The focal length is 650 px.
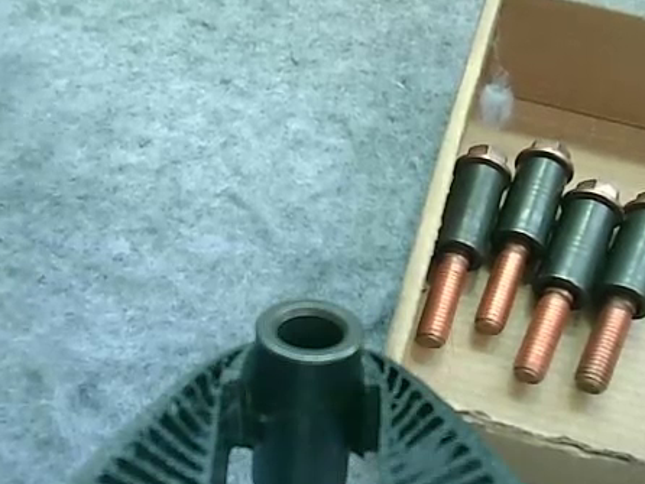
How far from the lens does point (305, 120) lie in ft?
0.83

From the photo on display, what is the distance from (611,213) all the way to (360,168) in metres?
0.09

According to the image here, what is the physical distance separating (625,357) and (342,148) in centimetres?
12.1

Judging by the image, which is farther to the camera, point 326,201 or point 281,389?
point 326,201

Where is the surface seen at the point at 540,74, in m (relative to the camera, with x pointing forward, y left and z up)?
(0.249, -0.084, 0.064)

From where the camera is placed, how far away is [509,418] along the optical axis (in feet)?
0.63

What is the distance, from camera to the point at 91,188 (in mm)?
231

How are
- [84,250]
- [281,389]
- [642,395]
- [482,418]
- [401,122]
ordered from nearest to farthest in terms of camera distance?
[281,389]
[482,418]
[642,395]
[84,250]
[401,122]

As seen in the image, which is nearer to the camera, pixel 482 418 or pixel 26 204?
pixel 482 418

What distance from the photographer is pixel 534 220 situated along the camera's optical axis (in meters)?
0.21

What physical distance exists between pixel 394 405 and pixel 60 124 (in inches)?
7.49

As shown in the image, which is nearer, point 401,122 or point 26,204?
point 26,204

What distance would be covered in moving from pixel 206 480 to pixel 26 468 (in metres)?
0.12

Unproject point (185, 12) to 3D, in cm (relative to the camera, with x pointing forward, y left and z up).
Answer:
(28.4, 5.9, 9.9)

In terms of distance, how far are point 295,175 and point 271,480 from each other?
5.42 inches

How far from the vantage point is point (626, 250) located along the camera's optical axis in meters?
0.21

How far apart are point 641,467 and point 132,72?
22.3 cm

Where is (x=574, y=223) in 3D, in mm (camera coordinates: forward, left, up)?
(210, -82, 6)

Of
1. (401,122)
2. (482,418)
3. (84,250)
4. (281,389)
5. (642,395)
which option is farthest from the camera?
(401,122)

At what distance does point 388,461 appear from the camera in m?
0.09

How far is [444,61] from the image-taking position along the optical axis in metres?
0.28

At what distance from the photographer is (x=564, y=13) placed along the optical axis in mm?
226

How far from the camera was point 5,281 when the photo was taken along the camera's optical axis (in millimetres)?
211
